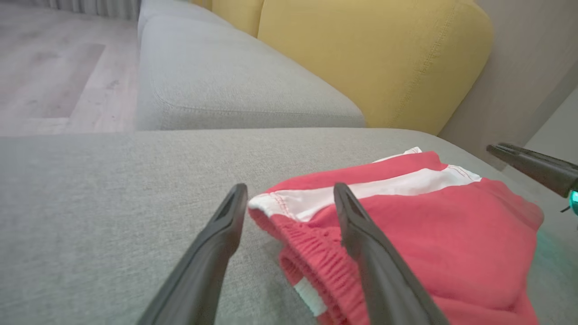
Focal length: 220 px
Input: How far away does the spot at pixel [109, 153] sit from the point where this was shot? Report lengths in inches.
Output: 7.3
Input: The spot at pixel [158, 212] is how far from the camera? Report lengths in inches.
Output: 5.7
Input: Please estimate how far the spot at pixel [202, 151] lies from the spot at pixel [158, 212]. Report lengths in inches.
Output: 3.5
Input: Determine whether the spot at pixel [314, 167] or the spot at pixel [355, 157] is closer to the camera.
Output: spot at pixel [314, 167]
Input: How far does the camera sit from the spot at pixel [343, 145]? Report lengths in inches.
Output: 12.3
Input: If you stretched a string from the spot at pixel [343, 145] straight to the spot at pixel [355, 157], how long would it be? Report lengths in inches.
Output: 1.5
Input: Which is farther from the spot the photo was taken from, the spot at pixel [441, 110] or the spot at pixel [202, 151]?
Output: spot at pixel [441, 110]
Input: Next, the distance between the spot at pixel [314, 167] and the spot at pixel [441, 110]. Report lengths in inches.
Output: 26.1
